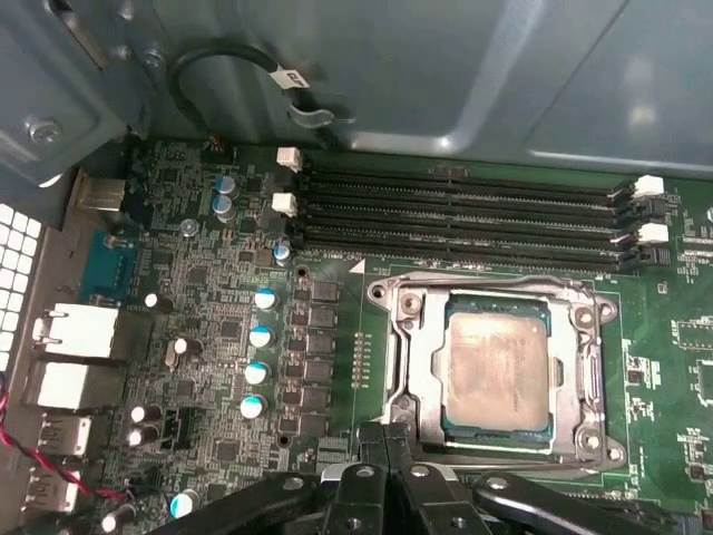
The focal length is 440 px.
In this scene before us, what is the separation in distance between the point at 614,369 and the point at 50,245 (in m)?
0.216

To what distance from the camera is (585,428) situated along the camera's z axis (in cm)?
16.5

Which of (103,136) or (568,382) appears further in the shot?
(568,382)

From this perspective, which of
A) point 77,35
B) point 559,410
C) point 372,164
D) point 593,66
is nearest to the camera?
point 77,35

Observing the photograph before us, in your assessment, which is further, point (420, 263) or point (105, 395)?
point (420, 263)

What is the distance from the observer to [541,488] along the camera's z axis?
102 mm

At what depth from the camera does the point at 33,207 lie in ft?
0.470

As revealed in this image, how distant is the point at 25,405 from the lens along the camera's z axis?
142mm

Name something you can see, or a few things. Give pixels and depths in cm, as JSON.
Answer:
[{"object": "cpu cover", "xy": [589, 361], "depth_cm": 17.1}]

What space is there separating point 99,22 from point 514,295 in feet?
0.548

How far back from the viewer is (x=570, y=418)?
16.5 centimetres

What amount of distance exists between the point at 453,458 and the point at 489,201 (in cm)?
10.6

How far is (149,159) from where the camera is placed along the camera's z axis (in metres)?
0.194

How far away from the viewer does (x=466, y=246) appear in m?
0.186

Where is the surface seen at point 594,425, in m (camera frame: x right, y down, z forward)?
(0.091, 0.058, 0.165)

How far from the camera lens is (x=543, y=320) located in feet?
0.575

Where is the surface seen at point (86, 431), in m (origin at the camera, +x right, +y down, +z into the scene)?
(-0.094, 0.056, 0.153)

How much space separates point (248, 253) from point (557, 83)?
131 mm
